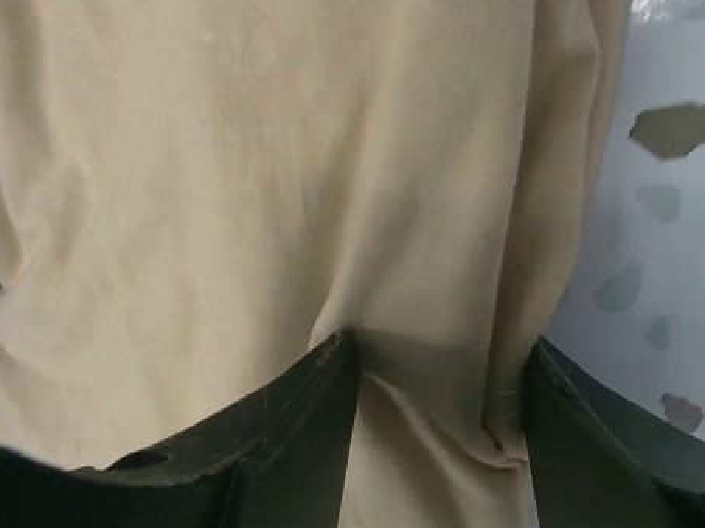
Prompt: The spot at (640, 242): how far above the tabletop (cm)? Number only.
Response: 0.0

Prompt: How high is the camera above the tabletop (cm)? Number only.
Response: 13.2

